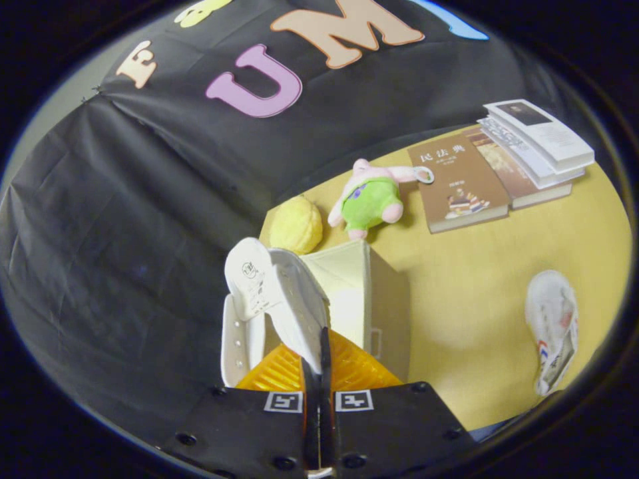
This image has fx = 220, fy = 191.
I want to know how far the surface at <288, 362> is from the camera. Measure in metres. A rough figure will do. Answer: About 0.10 metres from the camera.
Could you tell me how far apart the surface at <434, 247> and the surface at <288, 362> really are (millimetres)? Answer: Around 368 millimetres, point to point.
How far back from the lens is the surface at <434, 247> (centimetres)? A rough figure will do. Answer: Around 37 centimetres.
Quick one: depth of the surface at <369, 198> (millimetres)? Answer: Estimated at 419 millimetres.
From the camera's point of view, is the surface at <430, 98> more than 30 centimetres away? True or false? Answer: true
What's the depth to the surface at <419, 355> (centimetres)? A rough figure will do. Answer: Maybe 28 centimetres.
